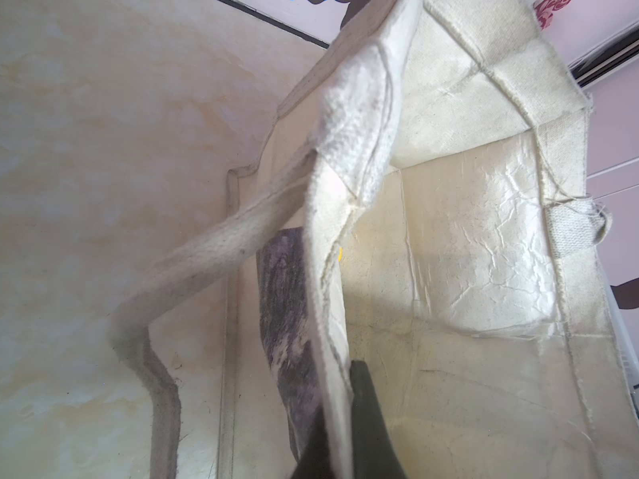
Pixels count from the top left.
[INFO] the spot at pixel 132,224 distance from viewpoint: 11.2 in
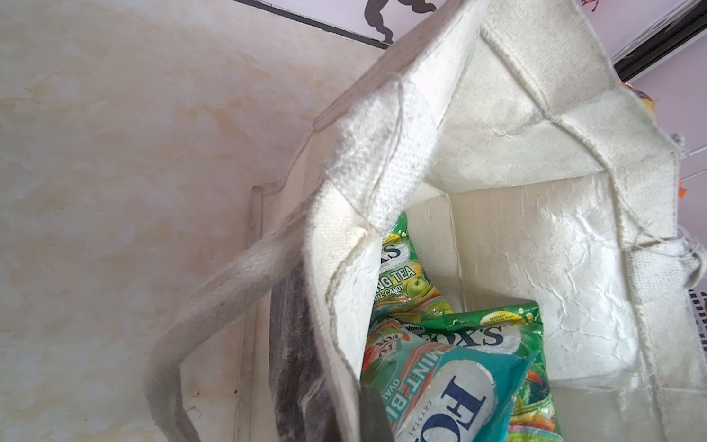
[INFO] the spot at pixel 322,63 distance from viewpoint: 18.9 in
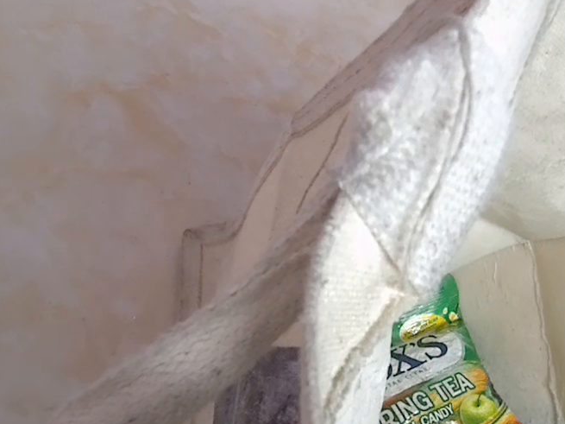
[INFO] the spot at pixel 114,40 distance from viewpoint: 17.1 in
